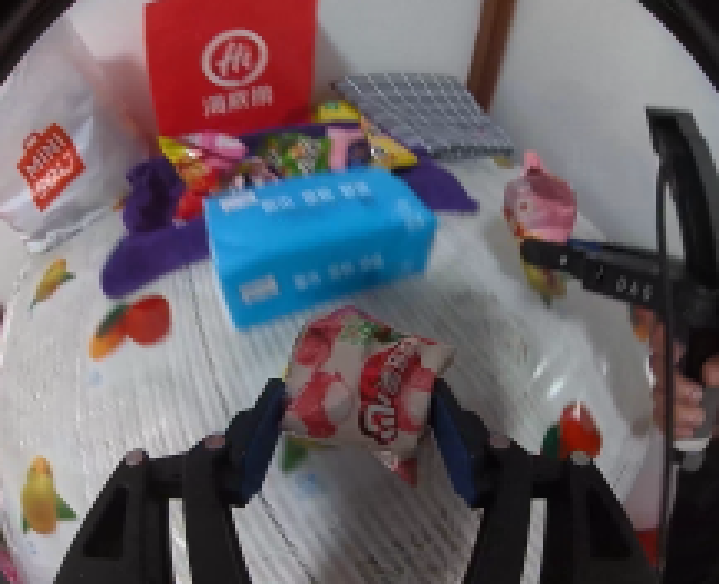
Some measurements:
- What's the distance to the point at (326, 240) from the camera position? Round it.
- Roughly 17 centimetres from the viewpoint.
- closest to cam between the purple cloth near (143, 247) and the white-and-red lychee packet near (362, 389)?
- The white-and-red lychee packet is nearer the lens.
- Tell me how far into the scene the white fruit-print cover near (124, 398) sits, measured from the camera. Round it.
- Maybe 14 centimetres.
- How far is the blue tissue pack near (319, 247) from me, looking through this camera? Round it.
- Its depth is about 17 centimetres.
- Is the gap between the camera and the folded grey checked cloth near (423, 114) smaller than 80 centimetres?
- Yes
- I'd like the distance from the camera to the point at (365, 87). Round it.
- Estimated at 43 centimetres.
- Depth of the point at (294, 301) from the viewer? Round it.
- 19 centimetres, roughly.
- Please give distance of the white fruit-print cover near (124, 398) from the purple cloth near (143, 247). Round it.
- roughly 12 centimetres
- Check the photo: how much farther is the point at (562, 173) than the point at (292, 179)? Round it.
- It's 30 centimetres deeper.
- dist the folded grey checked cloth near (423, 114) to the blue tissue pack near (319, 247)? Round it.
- The distance is about 43 centimetres.
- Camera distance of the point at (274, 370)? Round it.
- Roughly 17 centimetres.
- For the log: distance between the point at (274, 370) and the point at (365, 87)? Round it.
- Roughly 49 centimetres in a straight line.
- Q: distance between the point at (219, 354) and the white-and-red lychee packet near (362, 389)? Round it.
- 12 centimetres
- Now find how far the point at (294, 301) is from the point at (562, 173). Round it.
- It's about 66 centimetres.
